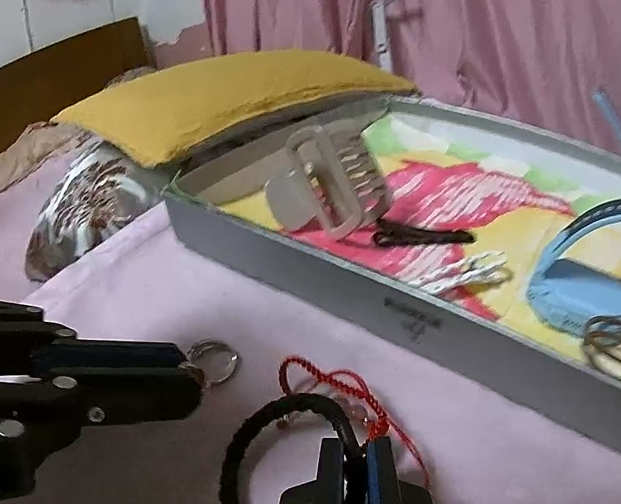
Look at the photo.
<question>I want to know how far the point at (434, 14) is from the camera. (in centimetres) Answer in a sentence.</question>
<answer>Measured from the camera, the point at (434, 14) is 119.2 cm away.</answer>
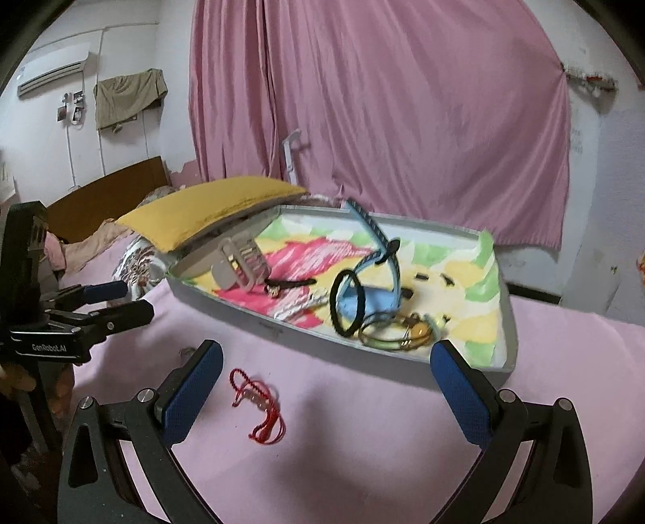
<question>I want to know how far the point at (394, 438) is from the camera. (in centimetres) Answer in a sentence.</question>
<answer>Measured from the camera, the point at (394, 438) is 12.7 cm away.</answer>
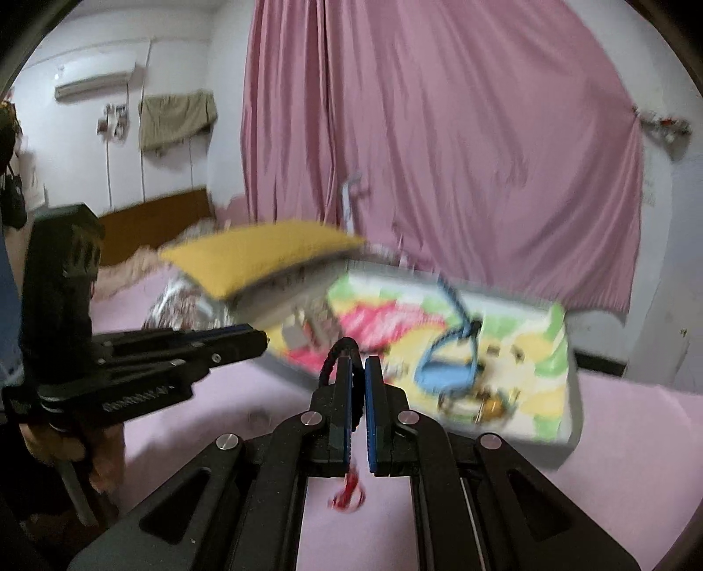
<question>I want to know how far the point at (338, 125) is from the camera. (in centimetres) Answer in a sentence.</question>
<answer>Measured from the camera, the point at (338, 125) is 130.3 cm away.</answer>
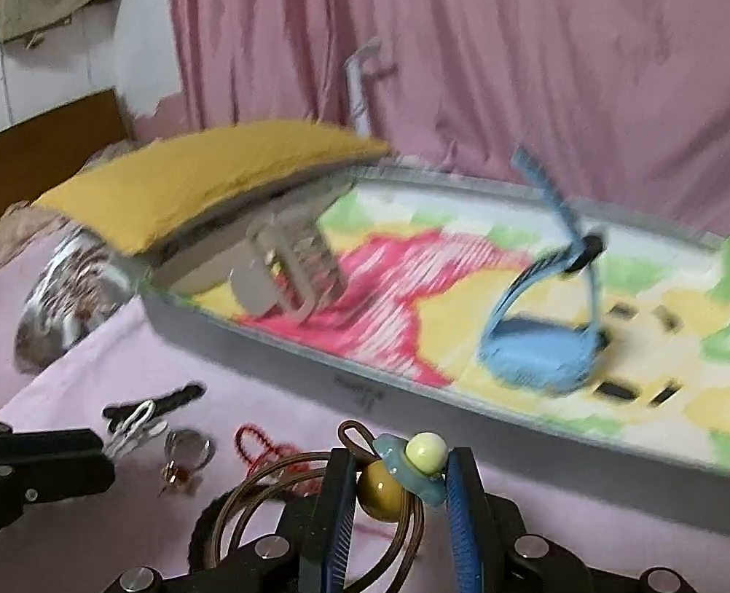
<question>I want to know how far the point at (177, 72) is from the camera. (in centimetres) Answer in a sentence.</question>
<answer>Measured from the camera, the point at (177, 72) is 187.1 cm away.</answer>
